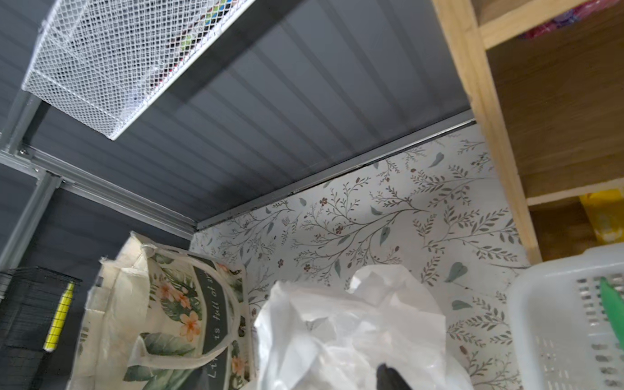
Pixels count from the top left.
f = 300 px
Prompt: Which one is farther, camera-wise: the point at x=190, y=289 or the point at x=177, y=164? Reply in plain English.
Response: In terms of distance to the camera, between the point at x=190, y=289 and the point at x=177, y=164 the larger belongs to the point at x=177, y=164.

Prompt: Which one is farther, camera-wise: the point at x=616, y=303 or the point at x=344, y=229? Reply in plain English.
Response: In terms of distance to the camera, between the point at x=616, y=303 and the point at x=344, y=229 the larger belongs to the point at x=344, y=229.

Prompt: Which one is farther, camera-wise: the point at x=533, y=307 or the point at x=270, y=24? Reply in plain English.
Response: In terms of distance to the camera, between the point at x=533, y=307 and the point at x=270, y=24 the larger belongs to the point at x=270, y=24.

